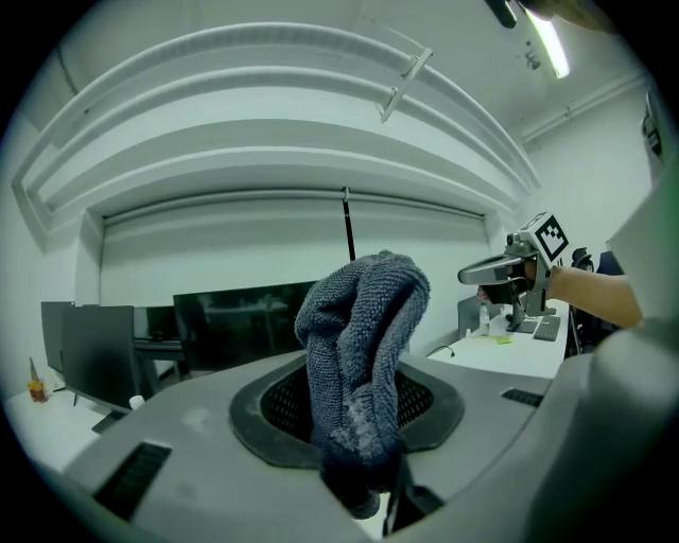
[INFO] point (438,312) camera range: 42.6 in
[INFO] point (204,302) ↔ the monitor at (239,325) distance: 4.2 in
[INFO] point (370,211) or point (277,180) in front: point (277,180)
